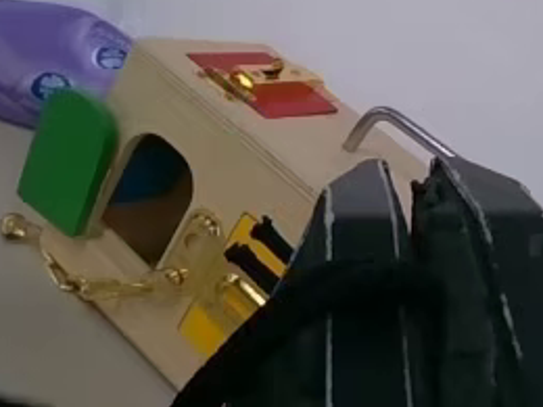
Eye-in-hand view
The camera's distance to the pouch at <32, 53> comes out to 51 cm.
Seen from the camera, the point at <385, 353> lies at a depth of 6 cm.
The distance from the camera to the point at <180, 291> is 40 cm.
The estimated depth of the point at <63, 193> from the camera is 42 cm.
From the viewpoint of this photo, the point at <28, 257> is 45 cm away.
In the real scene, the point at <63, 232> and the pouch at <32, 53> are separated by 14 cm, point to point.
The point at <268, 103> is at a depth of 41 cm.
